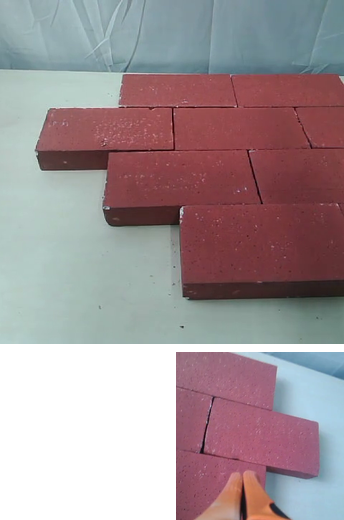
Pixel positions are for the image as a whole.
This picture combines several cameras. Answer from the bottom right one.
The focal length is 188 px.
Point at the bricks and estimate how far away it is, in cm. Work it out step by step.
Location: (257, 434)
Opposite edges: (207, 425), (319, 453)
Size in pixels = √((319 - 207)² + (453 - 425)²) = 115 px
Real size ≈ 23.4 cm
Distance = focal length · real size / size in pixels = 188 · 23.4 / 115 = 38.3 cm
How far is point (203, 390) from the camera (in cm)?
37.8
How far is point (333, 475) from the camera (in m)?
0.443
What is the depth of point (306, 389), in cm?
50.7
